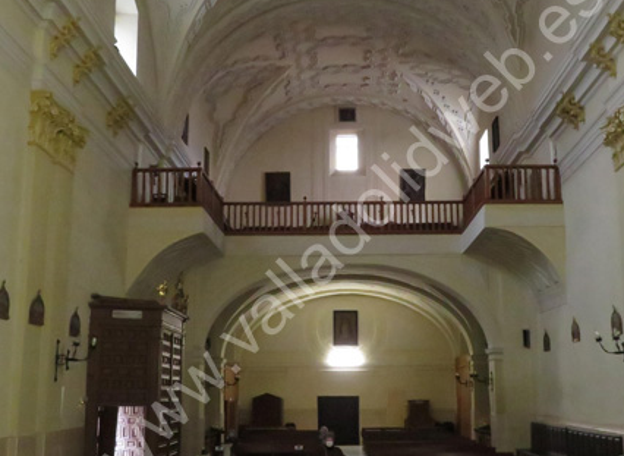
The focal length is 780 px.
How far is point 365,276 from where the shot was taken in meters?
18.7

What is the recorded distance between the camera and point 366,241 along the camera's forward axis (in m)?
16.7

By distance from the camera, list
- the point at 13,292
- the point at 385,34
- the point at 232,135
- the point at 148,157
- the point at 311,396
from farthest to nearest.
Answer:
the point at 311,396
the point at 232,135
the point at 385,34
the point at 148,157
the point at 13,292

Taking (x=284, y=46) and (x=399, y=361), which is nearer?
(x=284, y=46)

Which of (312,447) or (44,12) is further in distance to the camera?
(312,447)

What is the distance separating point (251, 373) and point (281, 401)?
148cm

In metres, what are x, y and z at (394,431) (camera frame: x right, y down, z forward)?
(2.46, 6.04, 22.90)

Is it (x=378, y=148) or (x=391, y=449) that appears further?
(x=378, y=148)

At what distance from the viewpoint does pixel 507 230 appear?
1396 cm

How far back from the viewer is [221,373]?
2023 cm

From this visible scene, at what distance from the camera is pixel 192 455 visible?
17.3 meters

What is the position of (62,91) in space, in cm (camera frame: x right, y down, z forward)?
(-332, -181, 1064)

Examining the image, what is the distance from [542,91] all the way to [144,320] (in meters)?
7.93

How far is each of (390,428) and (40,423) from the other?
1727 centimetres

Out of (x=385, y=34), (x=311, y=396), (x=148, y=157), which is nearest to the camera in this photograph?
(x=148, y=157)

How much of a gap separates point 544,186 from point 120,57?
7792 mm

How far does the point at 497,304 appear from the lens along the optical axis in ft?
55.5

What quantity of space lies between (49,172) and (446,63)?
1133 centimetres

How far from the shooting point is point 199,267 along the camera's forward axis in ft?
56.4

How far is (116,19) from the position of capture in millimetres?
13790

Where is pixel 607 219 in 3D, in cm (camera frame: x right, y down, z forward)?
(438, -13, 1140)

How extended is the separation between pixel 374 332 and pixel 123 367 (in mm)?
16517

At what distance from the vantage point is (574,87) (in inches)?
479
